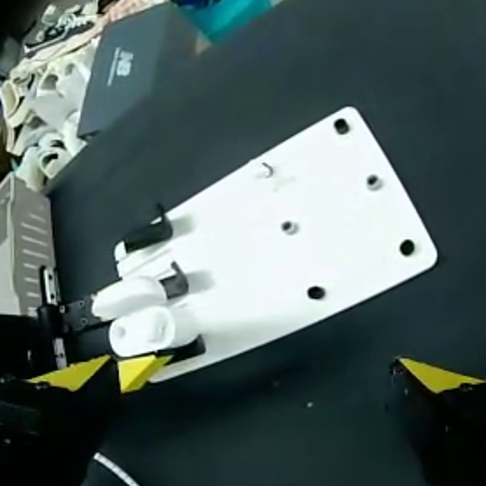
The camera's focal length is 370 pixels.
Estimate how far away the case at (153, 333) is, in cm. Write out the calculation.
Real span ≈ 2.5 cm
Edges: (146, 307), (159, 351)
Span in pixels = sqrt((159 - 146)^2 + (351 - 307)^2) = 46 px
Depth = focal length * real span / span in pixels = 370 * 2.5 / 46 = 20.1 cm
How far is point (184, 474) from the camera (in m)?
0.313
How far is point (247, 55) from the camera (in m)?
0.393
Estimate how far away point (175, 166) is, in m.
0.400
